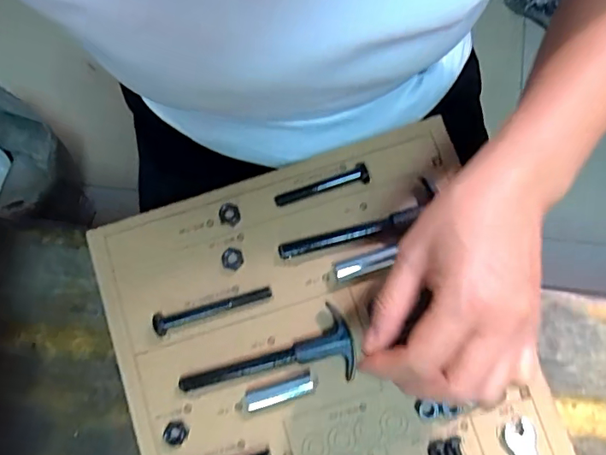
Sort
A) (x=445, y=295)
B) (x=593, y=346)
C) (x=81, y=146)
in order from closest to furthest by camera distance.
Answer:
(x=445, y=295) → (x=593, y=346) → (x=81, y=146)

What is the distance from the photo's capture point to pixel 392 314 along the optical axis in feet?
0.929

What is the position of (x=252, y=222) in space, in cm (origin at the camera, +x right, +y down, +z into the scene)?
(-4.0, -0.4, 40.2)

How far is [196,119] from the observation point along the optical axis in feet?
1.607

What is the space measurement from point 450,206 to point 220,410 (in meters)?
0.230

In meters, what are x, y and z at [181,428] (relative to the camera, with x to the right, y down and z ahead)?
(-0.090, 0.149, 0.377)

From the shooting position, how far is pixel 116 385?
389 mm

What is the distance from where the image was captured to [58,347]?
1.305 ft

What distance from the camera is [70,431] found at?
38.6cm

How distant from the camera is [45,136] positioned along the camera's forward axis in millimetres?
937

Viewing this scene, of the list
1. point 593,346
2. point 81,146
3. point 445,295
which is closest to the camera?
point 445,295

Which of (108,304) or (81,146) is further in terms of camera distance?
(81,146)

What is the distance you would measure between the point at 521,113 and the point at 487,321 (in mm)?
137

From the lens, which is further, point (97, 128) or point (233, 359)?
point (97, 128)

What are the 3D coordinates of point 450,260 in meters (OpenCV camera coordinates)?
(0.076, 0.017, 0.258)

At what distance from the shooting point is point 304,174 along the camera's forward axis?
16.01 inches

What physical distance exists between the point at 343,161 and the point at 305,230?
0.211 feet

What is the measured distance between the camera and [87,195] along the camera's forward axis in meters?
1.174

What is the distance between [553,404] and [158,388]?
0.293 metres

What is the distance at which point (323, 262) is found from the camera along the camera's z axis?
0.393 metres

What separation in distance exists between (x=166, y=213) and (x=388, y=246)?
7.06 inches

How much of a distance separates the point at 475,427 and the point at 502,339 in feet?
0.474
